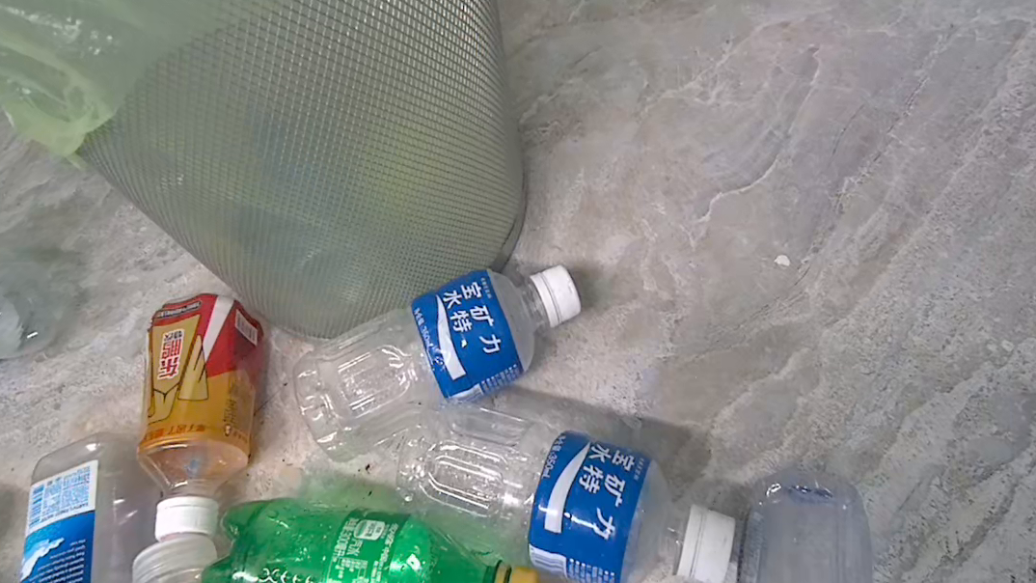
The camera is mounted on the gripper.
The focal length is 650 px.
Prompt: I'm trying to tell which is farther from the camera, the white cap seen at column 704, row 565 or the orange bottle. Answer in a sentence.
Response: From the camera's viewpoint, the farther of the white cap seen at column 704, row 565 and the orange bottle is the orange bottle.

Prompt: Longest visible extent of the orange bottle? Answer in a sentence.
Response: The longest measurement of the orange bottle is around 4.3 inches.

